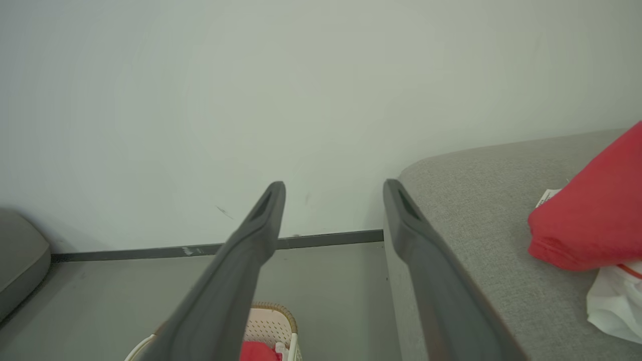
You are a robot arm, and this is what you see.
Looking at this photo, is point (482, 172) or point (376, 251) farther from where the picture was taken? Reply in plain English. It would be point (376, 251).
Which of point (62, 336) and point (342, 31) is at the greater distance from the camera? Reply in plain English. Point (62, 336) is the more distant one.
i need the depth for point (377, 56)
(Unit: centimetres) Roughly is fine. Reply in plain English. Close to 45 cm.
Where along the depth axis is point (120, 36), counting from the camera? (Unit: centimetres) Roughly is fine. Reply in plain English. Approximately 46 cm.
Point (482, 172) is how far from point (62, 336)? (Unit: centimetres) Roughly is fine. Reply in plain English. roughly 110 cm
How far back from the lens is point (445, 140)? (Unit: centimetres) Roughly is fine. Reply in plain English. Its depth is about 53 cm.
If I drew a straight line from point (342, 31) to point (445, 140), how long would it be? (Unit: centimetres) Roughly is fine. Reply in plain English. That's roughly 30 cm.
